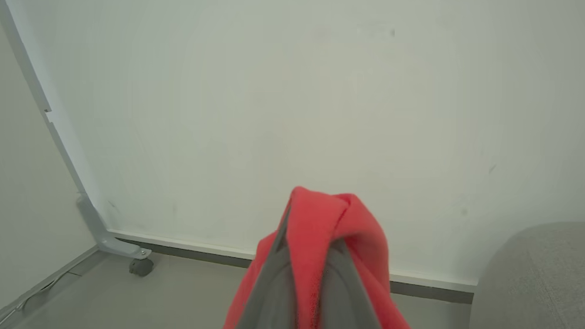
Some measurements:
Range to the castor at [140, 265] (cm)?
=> ~86.4 centimetres
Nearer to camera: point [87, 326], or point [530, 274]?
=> point [530, 274]
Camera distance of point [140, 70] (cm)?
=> ~71.7 centimetres
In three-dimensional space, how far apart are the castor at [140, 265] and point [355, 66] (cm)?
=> ~82.2 centimetres
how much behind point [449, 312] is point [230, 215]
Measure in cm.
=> ~20.4 centimetres
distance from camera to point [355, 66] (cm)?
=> ~52.1 centimetres
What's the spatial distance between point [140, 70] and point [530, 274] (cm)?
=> ~84.2 centimetres
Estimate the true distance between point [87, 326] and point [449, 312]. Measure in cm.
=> ~91.8 centimetres
